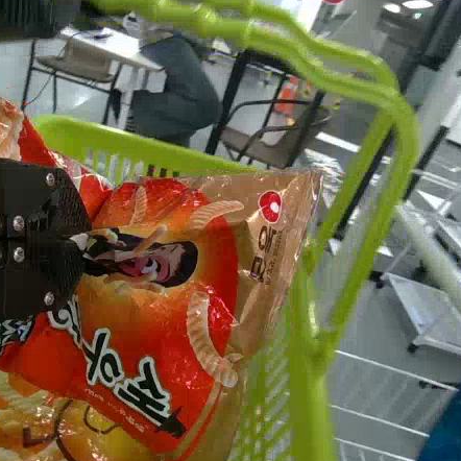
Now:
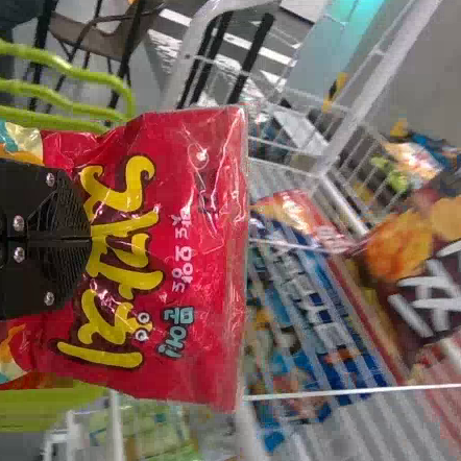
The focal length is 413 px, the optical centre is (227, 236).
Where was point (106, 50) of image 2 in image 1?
[268, 159]
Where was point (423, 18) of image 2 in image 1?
out of view
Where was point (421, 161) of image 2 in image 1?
out of view
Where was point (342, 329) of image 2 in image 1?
out of view
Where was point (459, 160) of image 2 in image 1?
out of view
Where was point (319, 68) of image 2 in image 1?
out of view
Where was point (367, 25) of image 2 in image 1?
out of view
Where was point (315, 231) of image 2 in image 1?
out of view
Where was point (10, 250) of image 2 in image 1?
on the gripper
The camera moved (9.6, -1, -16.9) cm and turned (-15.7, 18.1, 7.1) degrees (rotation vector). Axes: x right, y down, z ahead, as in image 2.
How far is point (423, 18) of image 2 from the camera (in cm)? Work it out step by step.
Match in image 1: out of view, so can't triangulate
Depth ≈ 47.8 cm
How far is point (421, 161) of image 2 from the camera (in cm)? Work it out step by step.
Match in image 1: out of view, so can't triangulate
Depth ≈ 144.7 cm
